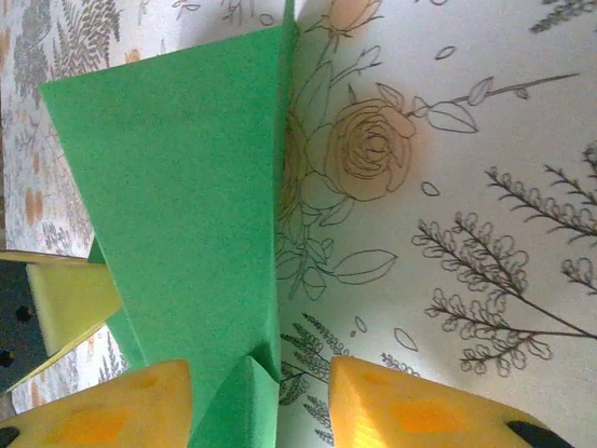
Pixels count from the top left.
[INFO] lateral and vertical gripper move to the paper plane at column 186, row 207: Left 2.1 cm, then up 2.1 cm.
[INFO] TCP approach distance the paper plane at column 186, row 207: 4.6 cm.
